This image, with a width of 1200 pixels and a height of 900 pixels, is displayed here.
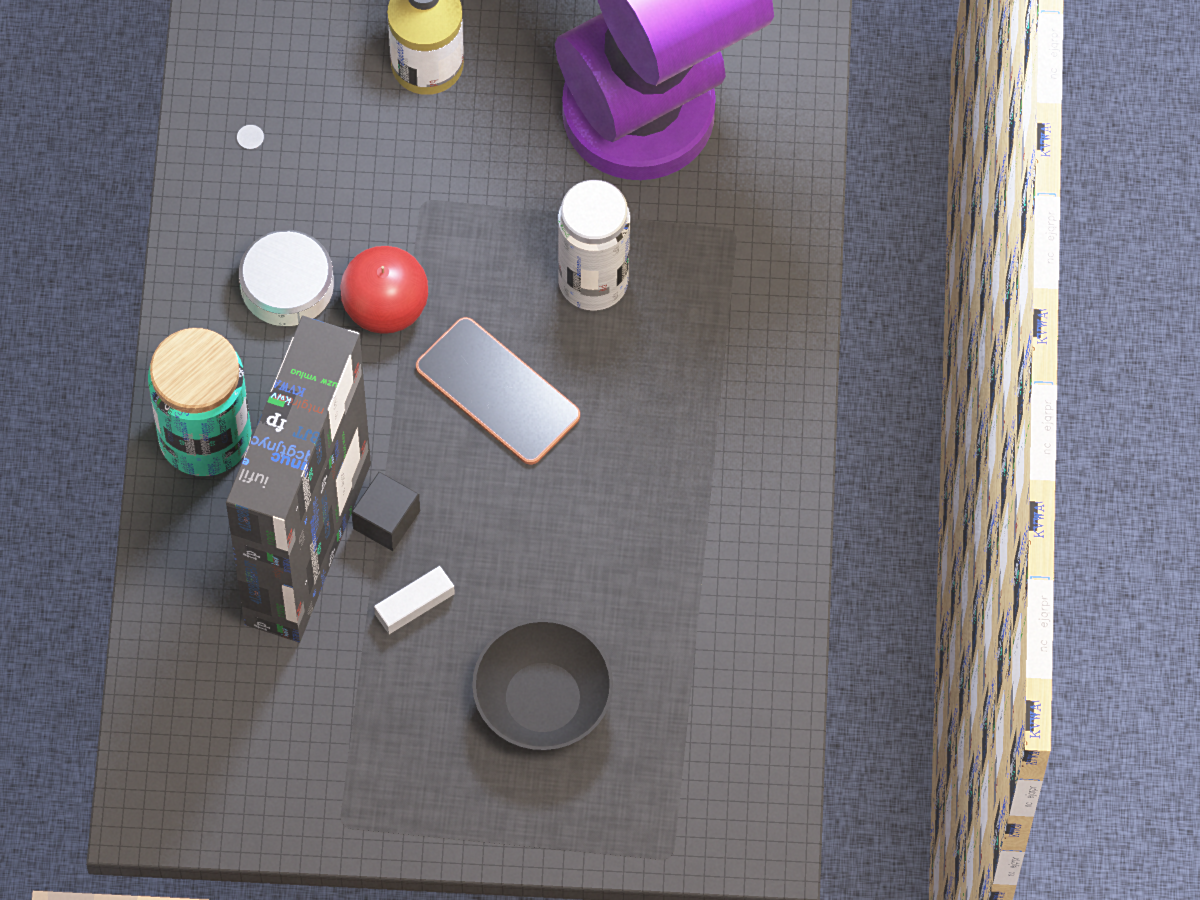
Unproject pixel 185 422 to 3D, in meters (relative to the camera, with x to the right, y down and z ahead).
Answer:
(-0.363, -0.024, 4.439)

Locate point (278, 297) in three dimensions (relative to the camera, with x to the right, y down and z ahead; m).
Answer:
(-0.291, -0.138, 4.585)

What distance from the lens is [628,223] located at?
14.799 ft

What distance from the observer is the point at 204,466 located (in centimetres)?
452.5

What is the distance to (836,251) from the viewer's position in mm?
4647

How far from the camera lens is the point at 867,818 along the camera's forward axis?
17.438 ft

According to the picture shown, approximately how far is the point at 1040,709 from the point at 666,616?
0.569 metres

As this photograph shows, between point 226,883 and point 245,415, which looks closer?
point 245,415

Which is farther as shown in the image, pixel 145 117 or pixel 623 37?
pixel 145 117

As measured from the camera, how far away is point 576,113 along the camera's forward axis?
15.298 ft

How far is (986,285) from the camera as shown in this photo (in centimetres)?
481.1

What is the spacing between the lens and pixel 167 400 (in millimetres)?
4420

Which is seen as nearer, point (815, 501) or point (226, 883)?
point (815, 501)

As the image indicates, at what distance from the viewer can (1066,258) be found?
18.308 ft

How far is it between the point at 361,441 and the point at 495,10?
50.0 centimetres

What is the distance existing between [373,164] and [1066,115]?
1.220 meters

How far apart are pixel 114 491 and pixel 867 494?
0.811 m
